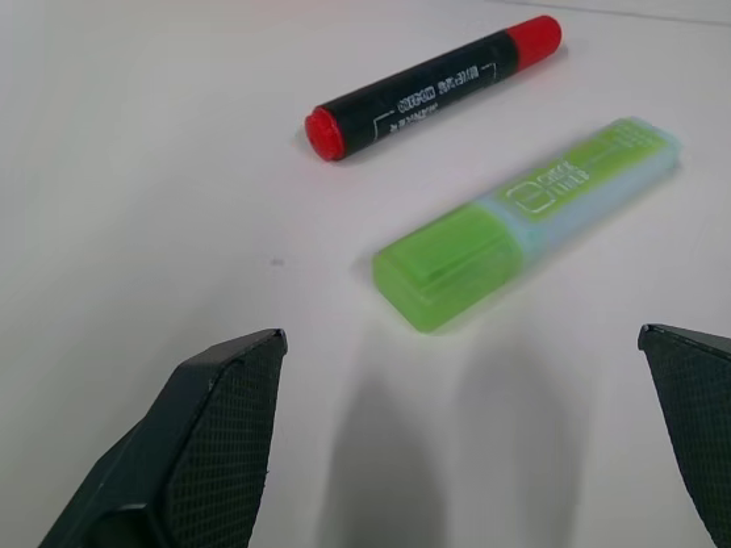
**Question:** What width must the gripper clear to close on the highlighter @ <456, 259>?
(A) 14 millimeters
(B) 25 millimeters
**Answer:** (B)

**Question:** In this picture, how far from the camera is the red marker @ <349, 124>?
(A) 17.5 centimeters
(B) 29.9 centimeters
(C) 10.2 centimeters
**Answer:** (A)

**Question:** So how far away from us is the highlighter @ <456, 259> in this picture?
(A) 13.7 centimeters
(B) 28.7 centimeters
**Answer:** (A)

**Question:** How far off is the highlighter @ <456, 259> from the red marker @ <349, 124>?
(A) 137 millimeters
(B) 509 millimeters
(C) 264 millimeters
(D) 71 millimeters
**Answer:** (D)

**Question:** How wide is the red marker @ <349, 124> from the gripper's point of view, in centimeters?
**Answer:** 1.7 centimeters

